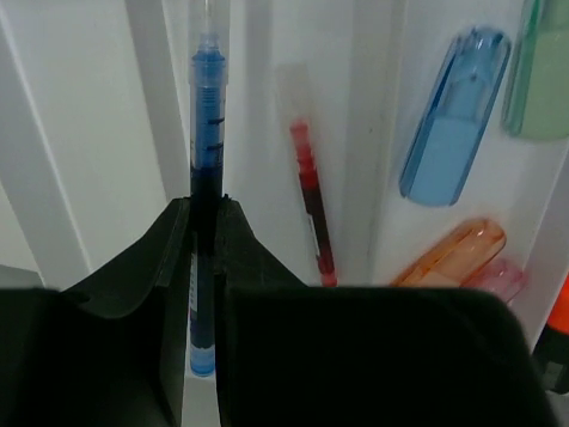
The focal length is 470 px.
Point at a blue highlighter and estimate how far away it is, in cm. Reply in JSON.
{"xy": [452, 126], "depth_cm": 19.8}
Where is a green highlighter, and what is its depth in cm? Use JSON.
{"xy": [558, 44], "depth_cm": 17.2}
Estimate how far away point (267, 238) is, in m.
0.275
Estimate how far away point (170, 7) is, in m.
0.211
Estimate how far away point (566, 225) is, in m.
0.205
